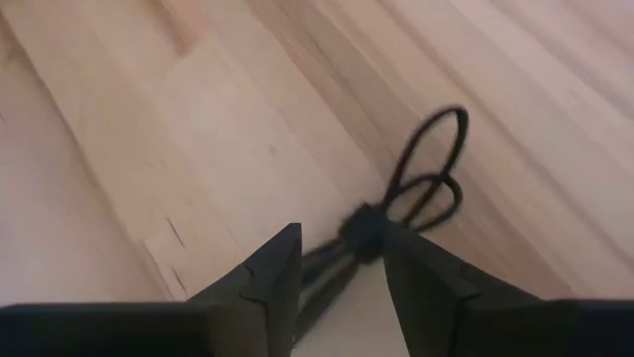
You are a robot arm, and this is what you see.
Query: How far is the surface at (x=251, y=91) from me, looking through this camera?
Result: 15.6 cm
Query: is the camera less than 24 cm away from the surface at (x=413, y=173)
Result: yes
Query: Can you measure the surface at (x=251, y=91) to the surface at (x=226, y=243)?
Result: 7.3 cm
